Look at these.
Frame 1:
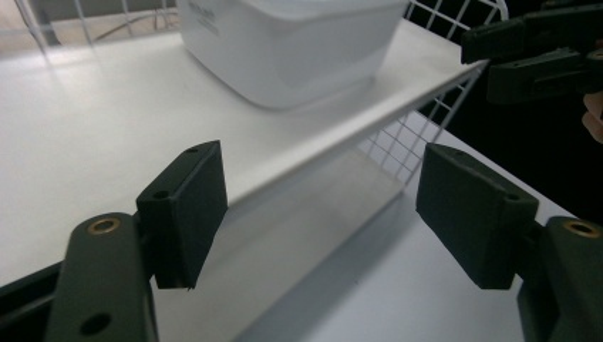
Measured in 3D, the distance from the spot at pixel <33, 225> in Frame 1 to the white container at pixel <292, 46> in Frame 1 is 12.6 centimetres.
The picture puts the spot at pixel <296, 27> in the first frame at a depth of 14.1 centimetres.
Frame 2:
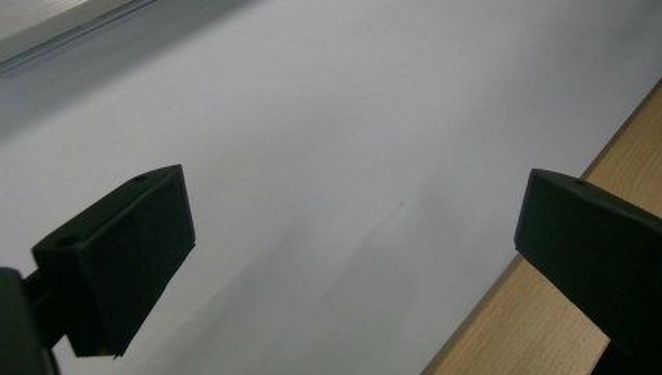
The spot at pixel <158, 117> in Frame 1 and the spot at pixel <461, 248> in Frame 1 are 14.5 centimetres apart.
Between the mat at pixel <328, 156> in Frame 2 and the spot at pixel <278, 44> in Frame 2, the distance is 8.0 centimetres.
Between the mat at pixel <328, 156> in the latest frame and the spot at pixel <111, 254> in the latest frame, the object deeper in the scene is the mat at pixel <328, 156> in the latest frame.
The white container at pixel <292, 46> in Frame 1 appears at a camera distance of 14.7 centimetres.
